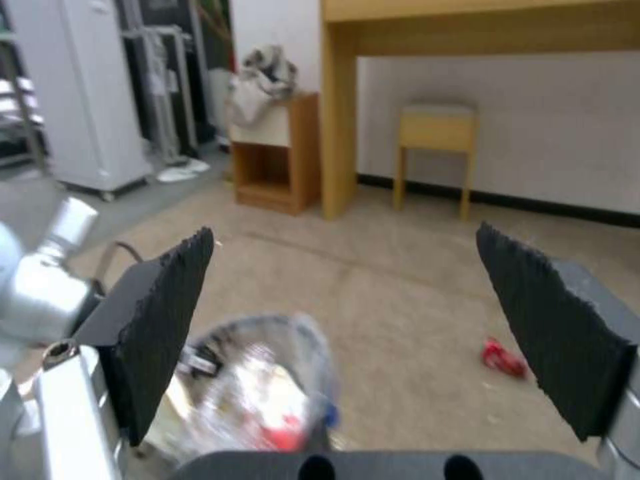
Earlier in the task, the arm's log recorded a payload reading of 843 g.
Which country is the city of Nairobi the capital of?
Nairobi is the capital of Kenya.
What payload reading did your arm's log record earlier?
The log recorded a payload reading of 843 g.
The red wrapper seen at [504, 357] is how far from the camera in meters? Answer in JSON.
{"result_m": 0.87}
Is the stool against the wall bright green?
No, it's yellowish wood.
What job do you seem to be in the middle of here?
Picking up litter from the floor
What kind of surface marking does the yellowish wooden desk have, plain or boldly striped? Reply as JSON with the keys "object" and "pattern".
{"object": "desk", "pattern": "plain"}
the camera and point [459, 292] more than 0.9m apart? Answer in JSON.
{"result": true}
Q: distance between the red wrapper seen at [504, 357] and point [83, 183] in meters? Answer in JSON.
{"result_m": 2.31}
